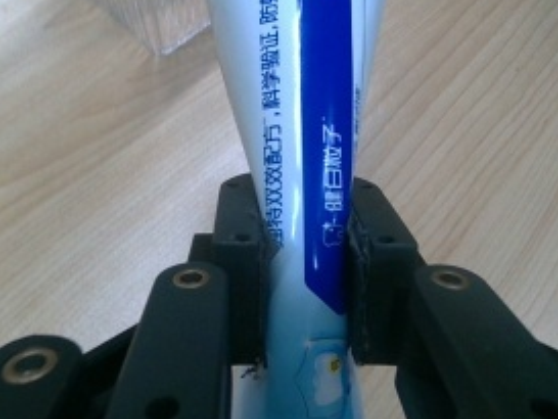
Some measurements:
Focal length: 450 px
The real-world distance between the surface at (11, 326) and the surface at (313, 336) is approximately 152 mm.
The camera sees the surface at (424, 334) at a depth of 70 mm.
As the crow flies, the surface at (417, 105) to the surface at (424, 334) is 195 mm.
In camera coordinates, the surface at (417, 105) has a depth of 242 mm.
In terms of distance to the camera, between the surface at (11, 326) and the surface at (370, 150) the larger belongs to the surface at (370, 150).
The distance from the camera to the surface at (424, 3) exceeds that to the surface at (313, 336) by 181 mm.
